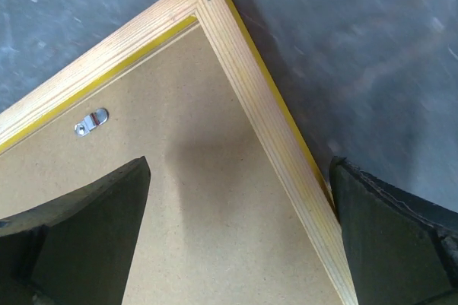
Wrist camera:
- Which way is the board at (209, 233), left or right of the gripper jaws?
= left
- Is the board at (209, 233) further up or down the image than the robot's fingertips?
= down
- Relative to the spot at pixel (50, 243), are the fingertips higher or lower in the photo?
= higher
